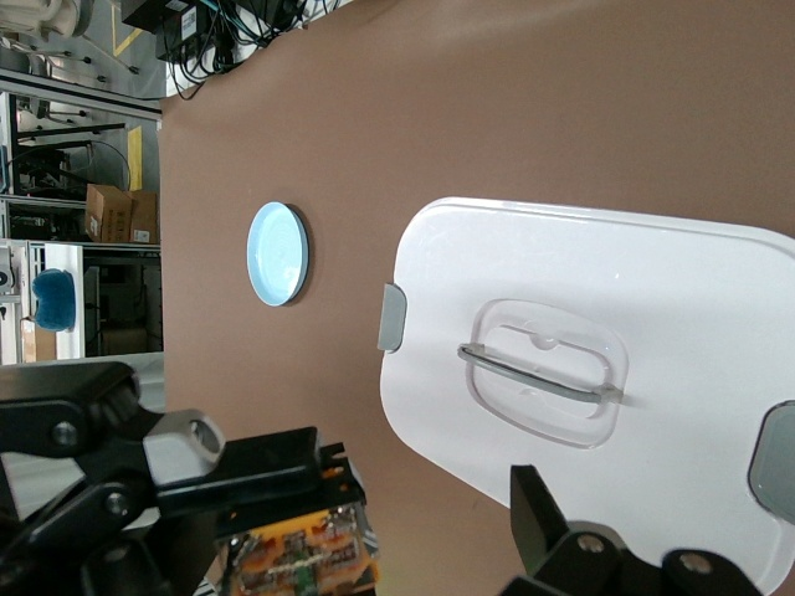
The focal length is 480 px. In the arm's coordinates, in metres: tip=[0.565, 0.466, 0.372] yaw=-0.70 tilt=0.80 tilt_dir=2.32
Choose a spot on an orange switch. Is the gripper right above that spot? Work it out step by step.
Orange switch: at (298, 556)
Going straight down, the gripper lands at: (616, 380)
Offset right in the picture ≈ 0.022 m, ignoring height (the point only appears left of the landing spot because of the viewpoint)
Offset up in the picture ≈ -0.003 m
Picture right, in the arm's axes = (cos(yaw), sin(yaw)) = (cos(-0.70), sin(-0.70)) = (0.765, -0.644)
Picture up, in the arm's axes = (-sin(yaw), cos(yaw)) = (0.644, 0.765)
Move = offset right × picture right + offset up × picture up = 0.022 × (0.765, -0.644) + (-0.003) × (0.644, 0.765) = (0.015, -0.016) m
Goal = tip + move = (0.565, 0.466) + (0.015, -0.016) = (0.580, 0.450) m
Distance to move = √(0.015² + (-0.016)²) = 0.022 m
Lined up (within 0.02 m)? 0.022 ≥ 0.02, so no
